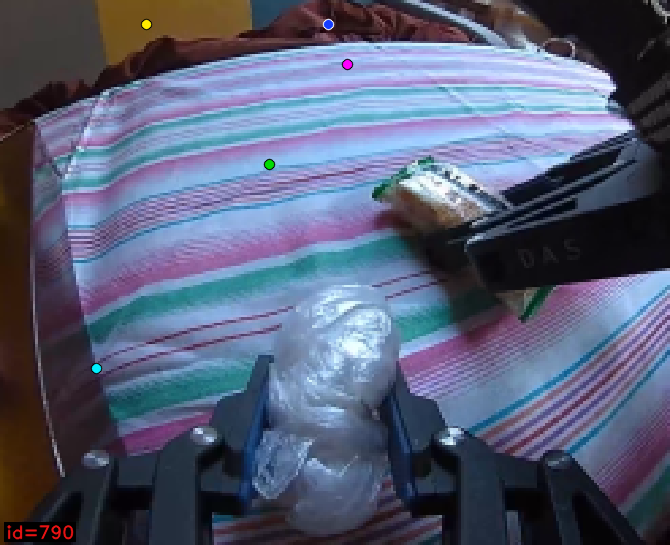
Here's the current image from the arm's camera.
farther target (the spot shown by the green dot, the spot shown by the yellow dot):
the spot shown by the yellow dot
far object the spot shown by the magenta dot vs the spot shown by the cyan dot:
the spot shown by the magenta dot
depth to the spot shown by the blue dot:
0.506 m
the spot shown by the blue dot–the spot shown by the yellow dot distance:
0.491 m
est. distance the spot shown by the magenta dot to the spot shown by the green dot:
0.212 m
